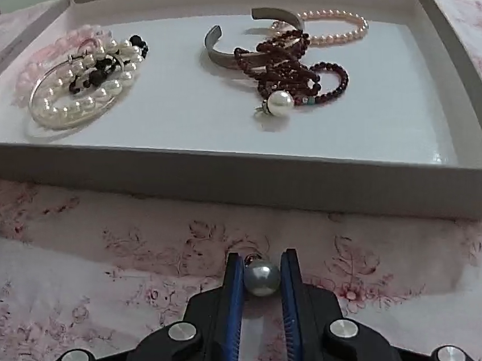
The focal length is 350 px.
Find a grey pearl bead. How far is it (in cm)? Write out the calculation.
Pixel: (262, 278)
Opposite edges: (261, 258), (261, 297)
Size in pixels = 297 - 258 = 39 px
Real size ≈ 1.4 cm
Distance from the camera = focal length · real size / size in pixels = 350 · 1.4 / 39 = 12.6 cm
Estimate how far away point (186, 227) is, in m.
0.144
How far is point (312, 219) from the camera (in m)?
0.142
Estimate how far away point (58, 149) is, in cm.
13.3
